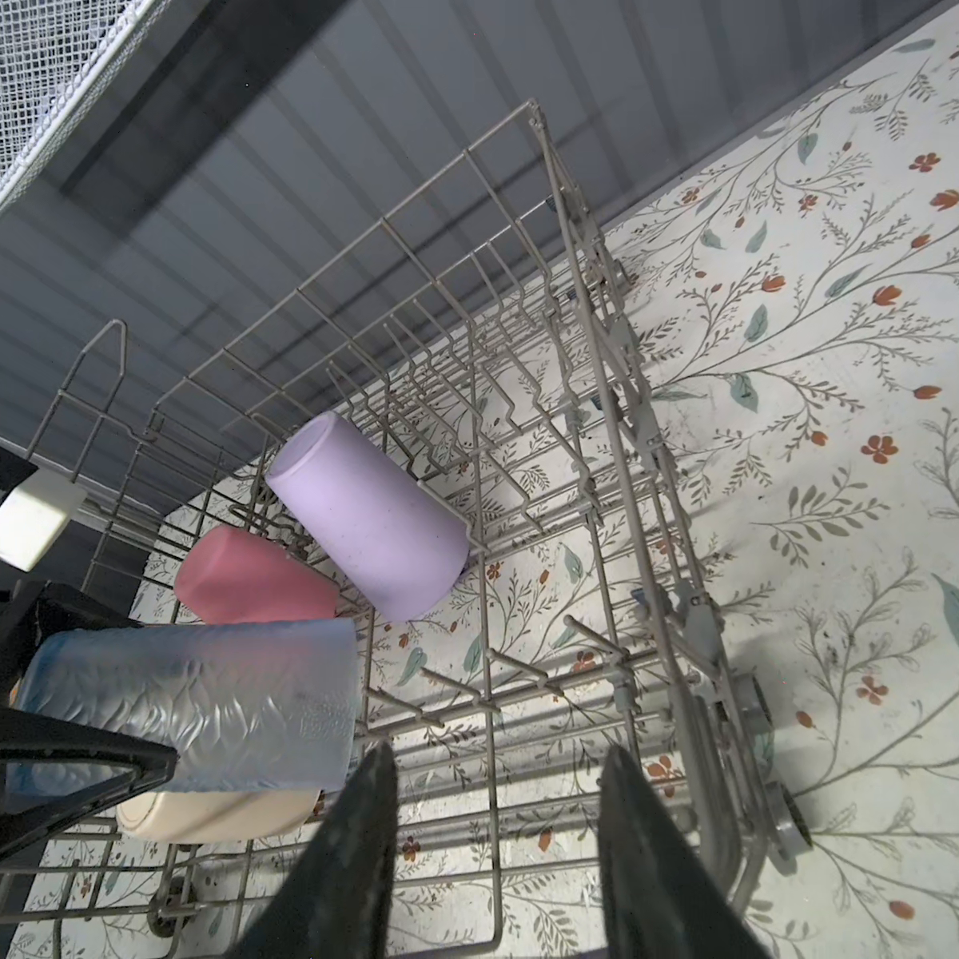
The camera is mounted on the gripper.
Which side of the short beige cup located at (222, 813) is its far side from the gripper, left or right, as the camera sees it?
Left.

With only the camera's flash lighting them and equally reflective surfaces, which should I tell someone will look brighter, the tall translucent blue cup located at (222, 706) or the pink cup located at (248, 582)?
The tall translucent blue cup.

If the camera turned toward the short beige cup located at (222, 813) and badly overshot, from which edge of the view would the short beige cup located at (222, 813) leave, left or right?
Right.

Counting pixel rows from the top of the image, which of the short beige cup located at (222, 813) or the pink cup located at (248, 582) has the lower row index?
The pink cup.

